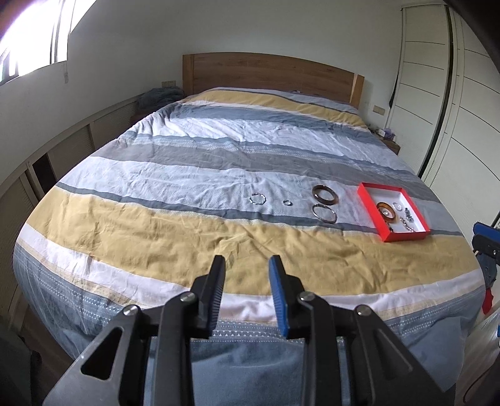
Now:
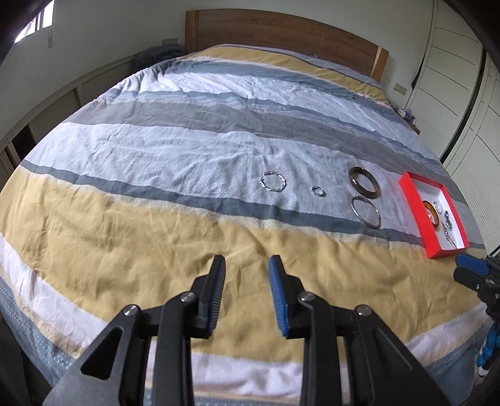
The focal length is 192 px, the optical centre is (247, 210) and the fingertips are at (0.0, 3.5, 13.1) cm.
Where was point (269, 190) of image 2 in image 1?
[255, 204]
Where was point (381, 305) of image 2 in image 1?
[334, 267]
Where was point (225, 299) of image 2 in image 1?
[230, 260]
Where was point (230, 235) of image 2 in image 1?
[232, 228]
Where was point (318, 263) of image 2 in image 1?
[286, 242]
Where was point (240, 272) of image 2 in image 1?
[238, 245]
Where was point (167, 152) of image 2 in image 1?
[187, 183]
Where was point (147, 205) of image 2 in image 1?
[179, 214]
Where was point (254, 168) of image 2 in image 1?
[245, 192]
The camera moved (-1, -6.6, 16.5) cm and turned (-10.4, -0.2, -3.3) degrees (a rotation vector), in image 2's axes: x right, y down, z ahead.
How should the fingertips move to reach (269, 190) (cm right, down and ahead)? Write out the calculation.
Match in image 1: (255, 204)
Lens distortion: small
With the camera's turn undone = (255, 204) rotated by (10.4, 0.2, 3.3) degrees = (257, 169)
Disparity in y = 169 - 190 = -21 px
Pixels from centre = 169 - 210 = -41 px
Depth = (focal length × move down - pixels from centre × move ahead) / disparity = (192 × (-6.6) - (-41) × 16.5) / (-21) = (-1267.2 - (-676.5)) / (-21) = -590.7 / (-21) = 28.1 cm
Right of the camera = (x - centre x) × depth / focal length = (269 - 247) × 28.1 / 192 = 3.2 cm
Down from the camera = (y - centre y) × depth / focal length = (190 - 210) × 28.1 / 192 = -2.9 cm
Offset = (right, down, depth) - fingertips = (3.2, -2.9, 28.1) - (0.0, 3.5, 13.1) = (3.2, -6.4, 15.0) cm
If I closed now, would that point be between the fingertips? no
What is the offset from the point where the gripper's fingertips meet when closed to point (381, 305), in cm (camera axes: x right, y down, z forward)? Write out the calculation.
Match in image 1: (334, 267)
Lens distortion: too large to triangulate
Depth by eye ≈ 18.2 cm
Right of the camera ≈ 17.5 cm
Down from the camera ≈ 12.4 cm
Offset = (right, down, depth) - fingertips = (17.5, 12.4, 18.2) - (0.0, 3.5, 13.1) = (17.5, 8.9, 5.1) cm
If I closed now, would that point be between the fingertips? no
